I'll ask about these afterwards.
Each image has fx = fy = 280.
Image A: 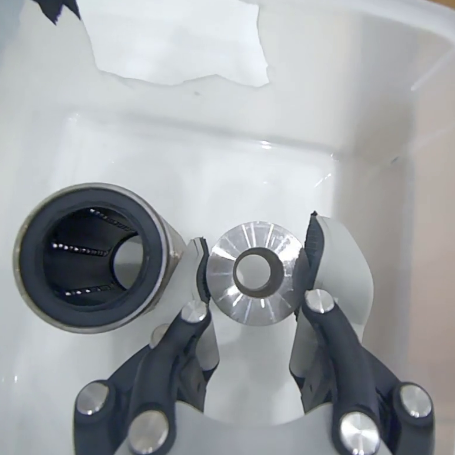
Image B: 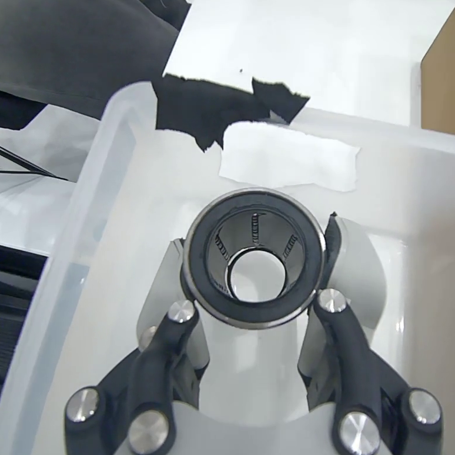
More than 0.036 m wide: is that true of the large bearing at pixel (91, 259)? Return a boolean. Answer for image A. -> true
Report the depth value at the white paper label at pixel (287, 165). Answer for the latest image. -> Looks like 0.155 m.
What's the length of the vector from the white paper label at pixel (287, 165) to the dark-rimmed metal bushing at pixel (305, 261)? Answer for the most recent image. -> I'd say 0.071 m.
